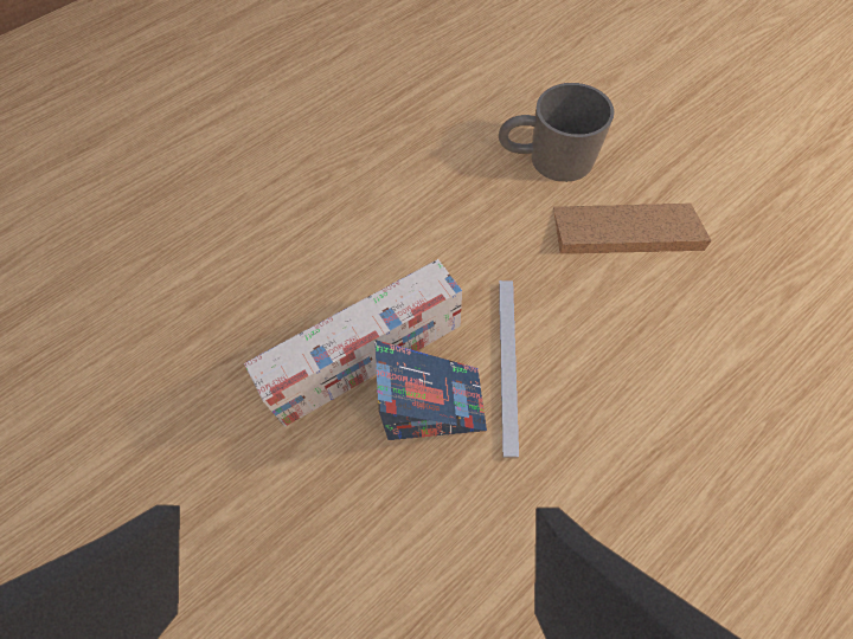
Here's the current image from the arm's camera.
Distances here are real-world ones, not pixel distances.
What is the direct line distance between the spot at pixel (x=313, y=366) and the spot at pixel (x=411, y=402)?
0.08 meters.

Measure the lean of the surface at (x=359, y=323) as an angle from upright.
90°.

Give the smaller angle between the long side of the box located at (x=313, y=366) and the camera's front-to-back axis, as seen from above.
61°.

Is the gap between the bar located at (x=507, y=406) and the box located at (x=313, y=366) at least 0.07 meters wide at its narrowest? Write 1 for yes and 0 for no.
0

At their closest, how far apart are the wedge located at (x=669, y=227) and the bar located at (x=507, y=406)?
0.06 meters.

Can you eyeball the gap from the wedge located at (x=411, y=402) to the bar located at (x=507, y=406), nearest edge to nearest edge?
0.01 meters.

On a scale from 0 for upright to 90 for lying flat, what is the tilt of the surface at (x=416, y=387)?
48°.

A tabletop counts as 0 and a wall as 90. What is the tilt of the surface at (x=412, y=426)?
90°.

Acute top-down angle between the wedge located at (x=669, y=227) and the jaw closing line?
0°.

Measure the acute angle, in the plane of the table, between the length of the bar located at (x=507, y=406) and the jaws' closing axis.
88°.

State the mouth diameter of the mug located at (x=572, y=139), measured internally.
0.06 meters.

